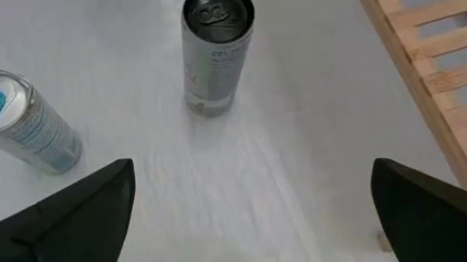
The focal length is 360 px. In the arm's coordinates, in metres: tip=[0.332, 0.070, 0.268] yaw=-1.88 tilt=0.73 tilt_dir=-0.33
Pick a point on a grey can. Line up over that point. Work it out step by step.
Grey can: pixel (4, 113)
Going straight down, the gripper lands at: (227, 237)
Offset right in the picture ≈ -0.165 m
Offset up in the picture ≈ 0.076 m
Picture right, in the arm's axes = (cos(yaw), sin(yaw)) = (cos(-1.88), sin(-1.88)) = (-0.304, -0.953)
Picture up, in the arm's axes = (-sin(yaw), cos(yaw)) = (0.953, -0.304)
Move = offset right × picture right + offset up × picture up = -0.165 × (-0.304, -0.953) + 0.076 × (0.953, -0.304) = (0.123, 0.134) m
Target = tip + move = (0.332, 0.070) + (0.123, 0.134) = (0.455, 0.204) m
Distance to move = √(0.123² + 0.134²) = 0.182 m
Already lined up (within 0.02 m)? 0.182 ≥ 0.02, so no
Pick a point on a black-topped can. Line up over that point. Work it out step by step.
Black-topped can: pixel (218, 9)
Going straight down, the gripper lands at: (227, 237)
Offset right in the picture ≈ -0.011 m
Offset up in the picture ≈ 0.158 m
Picture right, in the arm's axes = (cos(yaw), sin(yaw)) = (cos(-1.88), sin(-1.88)) = (-0.304, -0.953)
Picture up, in the arm's axes = (-sin(yaw), cos(yaw)) = (0.953, -0.304)
Move = offset right × picture right + offset up × picture up = -0.011 × (-0.304, -0.953) + 0.158 × (0.953, -0.304) = (0.154, -0.038) m
Target = tip + move = (0.332, 0.070) + (0.154, -0.038) = (0.486, 0.032) m
Distance to move = √(0.154² + (-0.038)²) = 0.159 m
Already lined up (within 0.02 m)? 0.159 ≥ 0.02, so no
